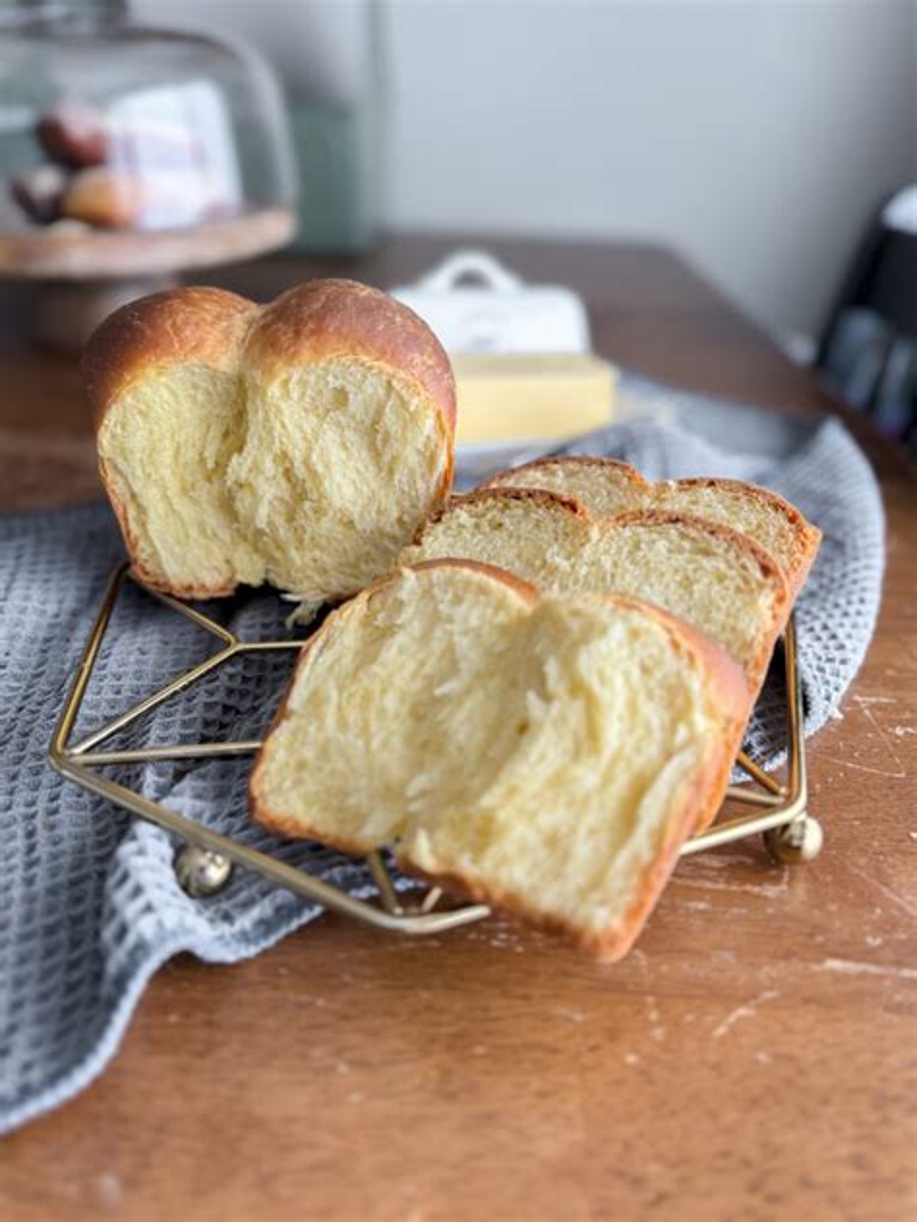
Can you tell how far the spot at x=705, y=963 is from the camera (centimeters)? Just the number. 45.0
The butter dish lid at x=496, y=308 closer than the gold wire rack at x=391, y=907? No
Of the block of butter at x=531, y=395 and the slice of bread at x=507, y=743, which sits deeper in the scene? block of butter
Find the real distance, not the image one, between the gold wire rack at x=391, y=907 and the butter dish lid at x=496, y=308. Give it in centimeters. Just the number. 45.2
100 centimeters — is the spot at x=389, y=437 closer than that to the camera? Yes
